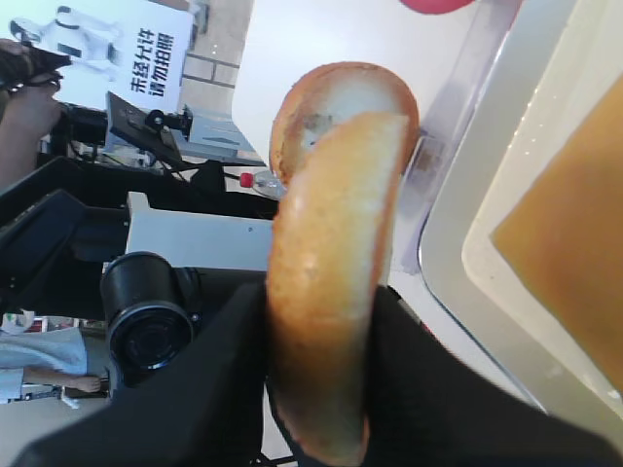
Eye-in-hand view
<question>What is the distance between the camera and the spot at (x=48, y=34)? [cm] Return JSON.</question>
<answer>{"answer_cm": 246.4}</answer>
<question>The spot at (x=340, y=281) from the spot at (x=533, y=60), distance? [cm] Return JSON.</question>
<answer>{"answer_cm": 19.4}</answer>
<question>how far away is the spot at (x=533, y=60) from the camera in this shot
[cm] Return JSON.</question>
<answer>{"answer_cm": 23.3}</answer>
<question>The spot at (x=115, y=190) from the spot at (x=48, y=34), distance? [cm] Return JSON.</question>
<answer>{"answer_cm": 182.8}</answer>
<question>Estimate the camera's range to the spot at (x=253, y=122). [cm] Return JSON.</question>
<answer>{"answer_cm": 58.7}</answer>
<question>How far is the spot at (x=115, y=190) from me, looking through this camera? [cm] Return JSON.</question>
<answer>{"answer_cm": 113.5}</answer>
